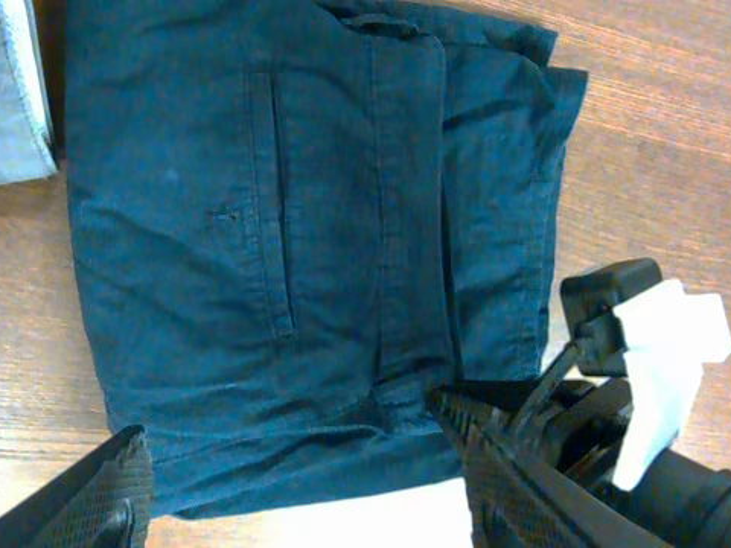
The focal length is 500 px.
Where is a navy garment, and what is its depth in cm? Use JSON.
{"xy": [316, 142], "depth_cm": 27.3}
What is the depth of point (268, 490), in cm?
28.0
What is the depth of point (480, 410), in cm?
23.7
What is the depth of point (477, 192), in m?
0.305
